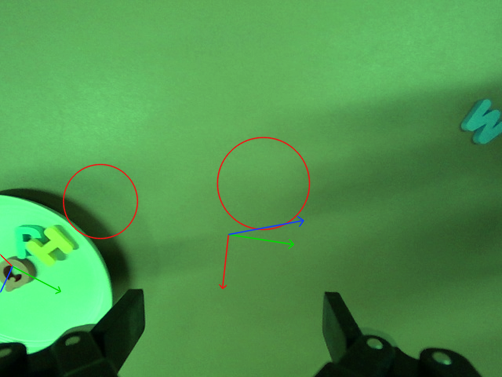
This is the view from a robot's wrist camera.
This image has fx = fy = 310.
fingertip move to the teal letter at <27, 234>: left 21.8 cm, up 0.7 cm, forward 14.1 cm
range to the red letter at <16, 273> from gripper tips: 28.5 cm
